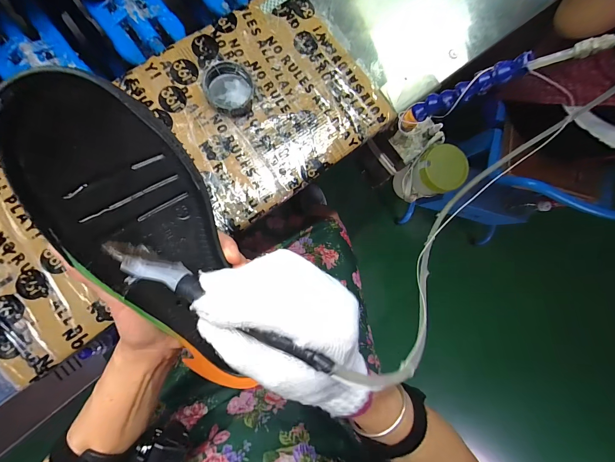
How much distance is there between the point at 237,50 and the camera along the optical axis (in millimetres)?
383

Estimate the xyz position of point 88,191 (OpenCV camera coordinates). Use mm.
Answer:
(-137, -25, 179)

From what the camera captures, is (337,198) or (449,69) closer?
(449,69)

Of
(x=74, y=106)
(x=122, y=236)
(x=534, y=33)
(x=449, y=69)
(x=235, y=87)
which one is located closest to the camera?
(x=74, y=106)

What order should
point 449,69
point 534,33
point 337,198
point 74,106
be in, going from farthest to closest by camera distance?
point 337,198, point 534,33, point 449,69, point 74,106

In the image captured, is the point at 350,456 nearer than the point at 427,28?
Yes

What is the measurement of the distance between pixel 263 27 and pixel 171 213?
0.323 meters

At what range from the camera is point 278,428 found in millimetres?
318

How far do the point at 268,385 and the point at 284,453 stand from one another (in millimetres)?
167

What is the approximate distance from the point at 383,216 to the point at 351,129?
0.822m

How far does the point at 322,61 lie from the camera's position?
400 mm

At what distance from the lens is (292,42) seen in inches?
15.55

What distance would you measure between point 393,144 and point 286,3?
0.833 feet

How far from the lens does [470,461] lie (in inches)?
11.81

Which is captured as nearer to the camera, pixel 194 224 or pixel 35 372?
pixel 194 224

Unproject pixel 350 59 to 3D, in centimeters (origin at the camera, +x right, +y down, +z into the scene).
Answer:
(6.1, -24.3, 40.6)

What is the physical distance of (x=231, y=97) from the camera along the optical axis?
0.375 metres

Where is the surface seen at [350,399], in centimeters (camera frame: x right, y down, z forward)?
(3.4, 13.2, 22.4)

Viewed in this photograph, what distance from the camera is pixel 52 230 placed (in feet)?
0.567

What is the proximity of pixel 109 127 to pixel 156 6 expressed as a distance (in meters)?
0.375

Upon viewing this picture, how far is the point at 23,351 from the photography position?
0.322 meters

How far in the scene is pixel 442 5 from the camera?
17.67 inches

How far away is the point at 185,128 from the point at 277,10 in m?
0.208
